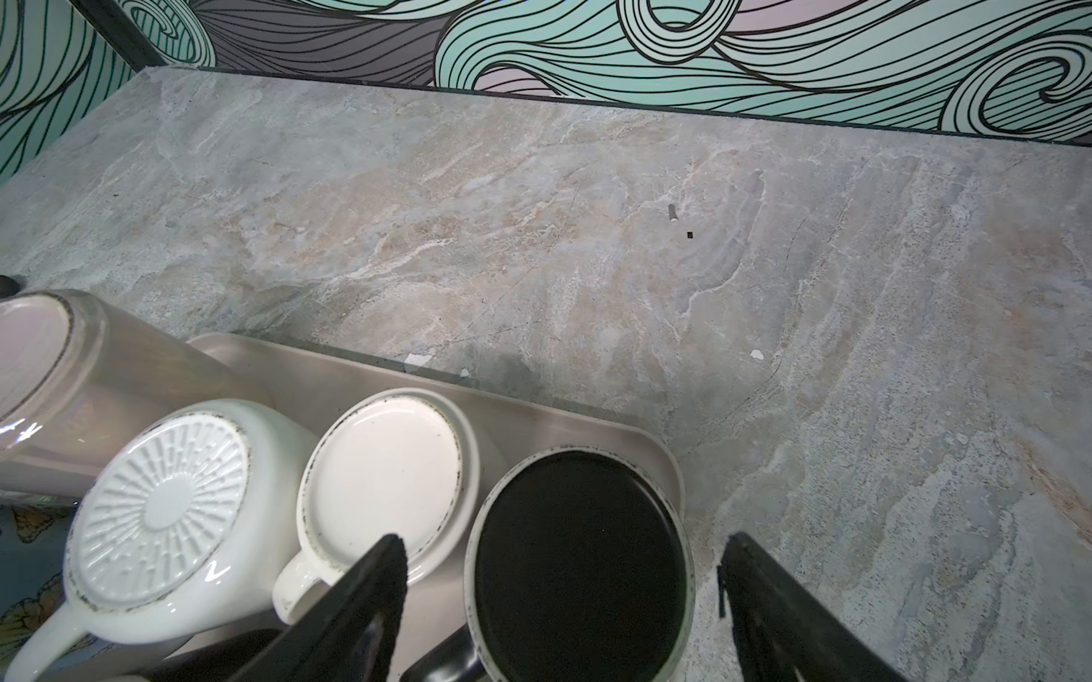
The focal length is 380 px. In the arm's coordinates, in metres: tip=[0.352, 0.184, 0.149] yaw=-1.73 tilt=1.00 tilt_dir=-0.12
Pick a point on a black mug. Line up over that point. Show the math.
Black mug: at (579, 567)
Going straight down, the gripper lands at: (566, 560)
Offset right in the picture ≈ 0.004 m
Offset up in the picture ≈ -0.001 m
Picture right, in the arm's axes = (cos(yaw), sin(yaw)) = (cos(-1.73), sin(-1.73)) = (-0.159, -0.987)
Picture up, in the arm's axes = (-sin(yaw), cos(yaw)) = (0.987, -0.159)
Move = offset right · picture right + offset up · picture up = 0.004 · (-0.159, -0.987) + (-0.001) · (0.987, -0.159) = (-0.002, -0.004) m
Target = tip + move = (0.352, 0.184) + (-0.002, -0.004) = (0.350, 0.180) m
Distance to move = √((-0.002)² + (-0.004)²) = 0.004 m
Lined up already (within 0.02 m)? 0.004 < 0.02, so yes
